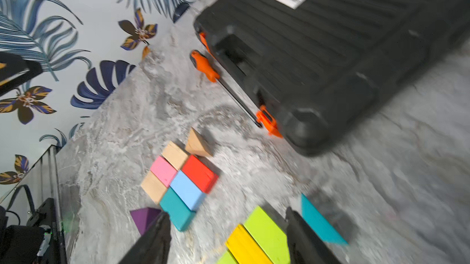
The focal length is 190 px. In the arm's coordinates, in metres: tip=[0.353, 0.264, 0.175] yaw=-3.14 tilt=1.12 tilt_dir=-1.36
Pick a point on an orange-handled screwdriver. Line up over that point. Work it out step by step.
Orange-handled screwdriver: at (200, 61)
Going straight down, the gripper lands at: (285, 243)
Gap right in the picture ≈ -0.126 m
Gap up in the picture ≈ 0.313 m
Picture right, in the arm's axes = (cos(yaw), sin(yaw)) = (cos(-3.14), sin(-3.14)) = (-1.000, -0.002)
Picture up, in the arm's axes = (-sin(yaw), cos(yaw)) = (0.002, -1.000)
Move = gap right * picture right + gap up * picture up = -0.126 * (-1.000, -0.002) + 0.313 * (0.002, -1.000) = (0.127, -0.313) m
Goal = tip + move = (0.353, 0.264) + (0.127, -0.313) = (0.480, -0.049) m
Length of the move = sqrt(0.127^2 + (-0.313)^2) = 0.338 m
Lined up before the move (within 0.02 m)? 0.338 >= 0.02, so no
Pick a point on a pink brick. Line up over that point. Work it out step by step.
Pink brick: at (165, 172)
Going straight down, the gripper lands at: (285, 243)
Gap right in the picture ≈ -0.188 m
Gap up in the picture ≈ 0.099 m
Picture right, in the arm's axes = (cos(yaw), sin(yaw)) = (cos(-3.14), sin(-3.14)) = (-1.000, -0.002)
Picture up, in the arm's axes = (-sin(yaw), cos(yaw)) = (0.002, -1.000)
Move = gap right * picture right + gap up * picture up = -0.188 * (-1.000, -0.002) + 0.099 * (0.002, -1.000) = (0.188, -0.099) m
Goal = tip + move = (0.353, 0.264) + (0.188, -0.099) = (0.541, 0.165) m
Length of the move = sqrt(0.188^2 + (-0.099)^2) = 0.212 m
Lined up before the move (within 0.02 m)? 0.212 >= 0.02, so no
